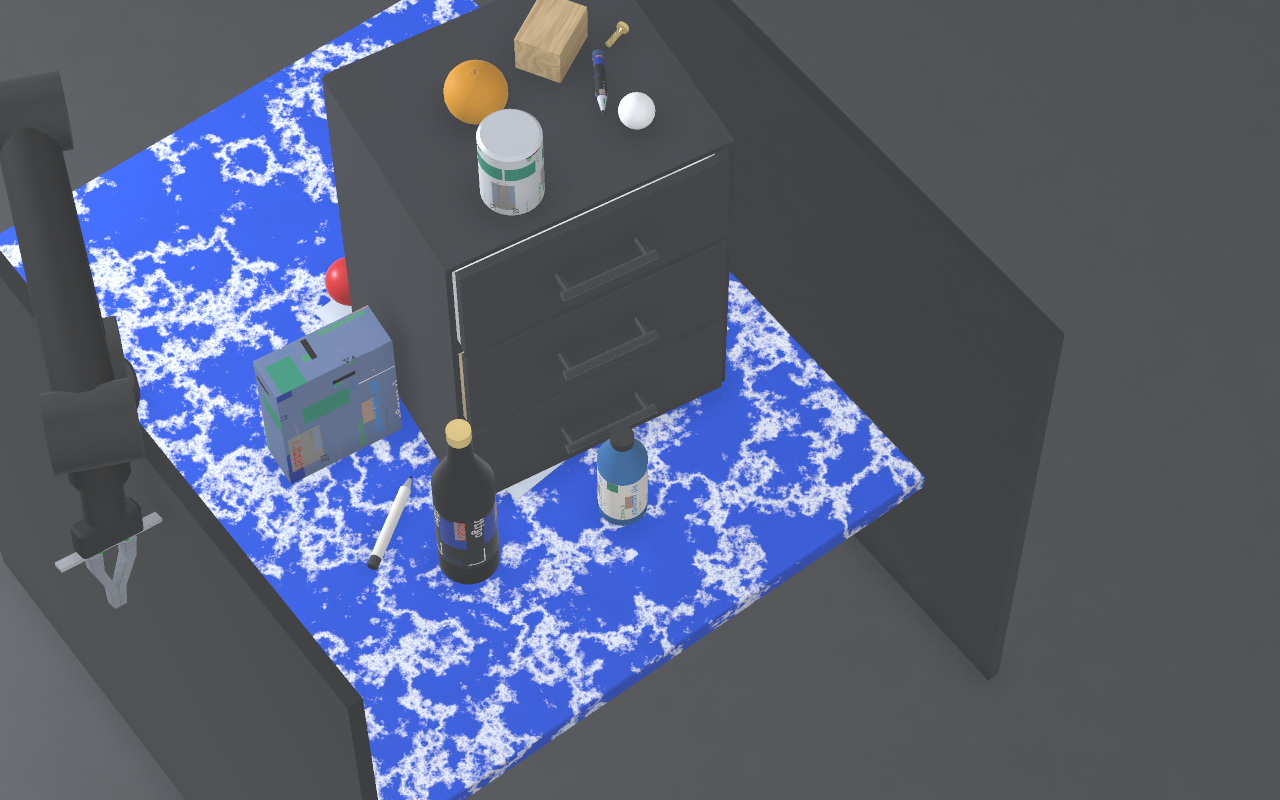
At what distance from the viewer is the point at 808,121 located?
4.396 metres

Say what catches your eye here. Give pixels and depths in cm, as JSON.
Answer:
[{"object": "marker", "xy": [600, 78], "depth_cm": 389.5}]

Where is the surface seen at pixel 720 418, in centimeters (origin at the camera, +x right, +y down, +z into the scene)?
(10.2, 2.4, 426.8)

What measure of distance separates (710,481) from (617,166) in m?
0.539

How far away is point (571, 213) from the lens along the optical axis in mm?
3809

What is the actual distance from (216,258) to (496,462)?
53.1 centimetres

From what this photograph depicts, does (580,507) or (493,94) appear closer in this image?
(493,94)

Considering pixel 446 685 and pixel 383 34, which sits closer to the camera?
pixel 446 685

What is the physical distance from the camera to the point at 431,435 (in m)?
4.208

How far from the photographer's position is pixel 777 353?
4.321 meters

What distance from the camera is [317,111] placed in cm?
452.9

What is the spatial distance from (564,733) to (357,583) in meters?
0.811

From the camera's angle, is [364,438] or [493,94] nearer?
[493,94]

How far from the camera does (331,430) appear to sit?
416.8 centimetres

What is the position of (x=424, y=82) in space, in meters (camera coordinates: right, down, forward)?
(-0.251, -0.370, 3.909)

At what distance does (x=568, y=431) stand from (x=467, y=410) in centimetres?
17.7

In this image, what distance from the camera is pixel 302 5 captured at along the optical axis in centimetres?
559.1

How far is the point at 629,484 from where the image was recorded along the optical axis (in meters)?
4.101
